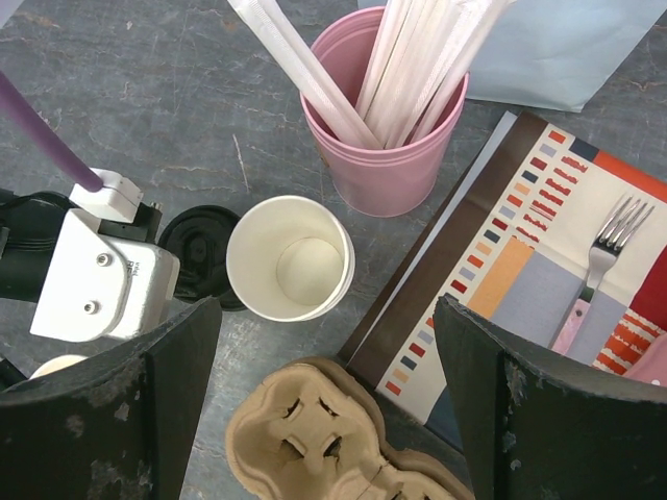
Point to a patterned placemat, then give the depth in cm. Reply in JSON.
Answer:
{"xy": [500, 271], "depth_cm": 37.5}

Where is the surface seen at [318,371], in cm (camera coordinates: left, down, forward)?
(1.0, 9.0, 30.3)

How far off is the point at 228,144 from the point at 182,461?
373mm

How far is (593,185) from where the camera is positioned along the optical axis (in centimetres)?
37.2

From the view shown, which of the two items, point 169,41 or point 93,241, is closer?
point 93,241

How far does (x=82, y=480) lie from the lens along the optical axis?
0.068 m

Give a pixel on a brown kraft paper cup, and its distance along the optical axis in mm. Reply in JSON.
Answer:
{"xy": [293, 259], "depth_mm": 371}

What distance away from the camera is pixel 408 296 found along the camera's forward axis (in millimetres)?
383

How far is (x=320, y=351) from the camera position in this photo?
0.386 meters

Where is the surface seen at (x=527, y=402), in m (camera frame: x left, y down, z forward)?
(-0.038, 0.030, 0.079)

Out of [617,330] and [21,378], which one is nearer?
[617,330]

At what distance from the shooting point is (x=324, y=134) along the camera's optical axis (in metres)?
0.257

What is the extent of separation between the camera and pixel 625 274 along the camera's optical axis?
1.181 feet

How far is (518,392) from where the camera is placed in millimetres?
83

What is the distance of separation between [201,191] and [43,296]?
0.280 metres

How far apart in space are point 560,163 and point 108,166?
1.534ft

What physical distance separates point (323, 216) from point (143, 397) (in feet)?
0.719

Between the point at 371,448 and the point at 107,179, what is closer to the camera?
the point at 107,179

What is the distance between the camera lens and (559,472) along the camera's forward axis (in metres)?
0.069

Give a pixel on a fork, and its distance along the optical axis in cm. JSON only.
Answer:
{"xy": [610, 251], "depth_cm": 36.3}
